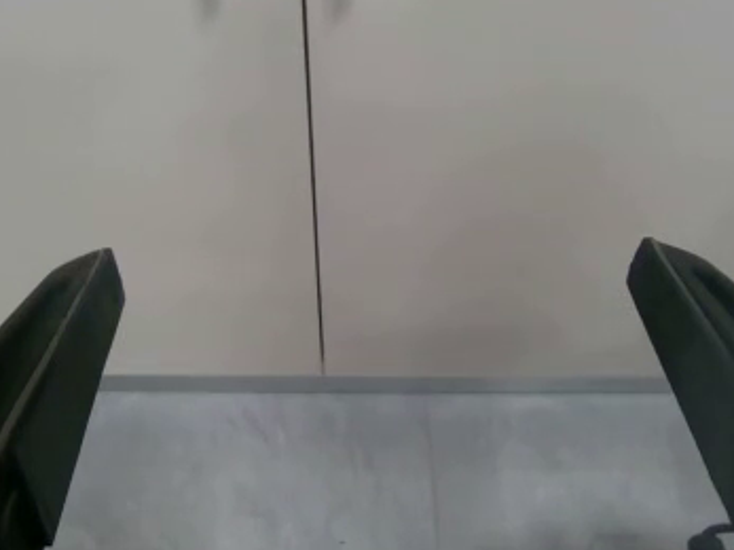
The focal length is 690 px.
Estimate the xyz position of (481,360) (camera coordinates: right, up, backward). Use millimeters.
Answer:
(109, -83, -671)

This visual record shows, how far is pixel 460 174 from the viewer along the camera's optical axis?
1.626ft

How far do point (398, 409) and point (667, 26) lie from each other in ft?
1.639

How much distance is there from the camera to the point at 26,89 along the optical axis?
1.409 feet

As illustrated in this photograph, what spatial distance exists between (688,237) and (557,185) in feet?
0.433

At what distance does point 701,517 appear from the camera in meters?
0.724

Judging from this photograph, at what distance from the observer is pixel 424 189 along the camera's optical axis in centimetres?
50.4

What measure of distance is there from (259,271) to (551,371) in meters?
0.317

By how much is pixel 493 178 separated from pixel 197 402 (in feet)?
1.488

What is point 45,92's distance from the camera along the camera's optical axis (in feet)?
1.415

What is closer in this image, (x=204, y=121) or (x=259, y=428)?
(x=204, y=121)

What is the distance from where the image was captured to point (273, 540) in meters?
0.682

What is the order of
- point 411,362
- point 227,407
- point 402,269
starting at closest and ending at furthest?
point 402,269 → point 411,362 → point 227,407

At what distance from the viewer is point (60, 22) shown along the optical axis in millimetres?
397

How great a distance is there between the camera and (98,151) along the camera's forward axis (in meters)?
0.466

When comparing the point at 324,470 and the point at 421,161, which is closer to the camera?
the point at 421,161

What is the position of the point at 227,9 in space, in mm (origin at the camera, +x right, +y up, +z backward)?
(-81, 153, -396)

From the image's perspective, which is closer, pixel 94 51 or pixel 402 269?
pixel 94 51

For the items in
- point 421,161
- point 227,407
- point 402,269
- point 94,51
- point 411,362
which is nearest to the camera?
point 94,51

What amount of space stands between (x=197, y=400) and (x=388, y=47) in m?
0.504

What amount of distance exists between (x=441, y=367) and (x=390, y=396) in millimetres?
142

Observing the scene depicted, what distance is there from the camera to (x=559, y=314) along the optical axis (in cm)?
62.2

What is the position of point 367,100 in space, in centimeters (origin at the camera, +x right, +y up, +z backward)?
(-0.1, 11.2, -44.5)
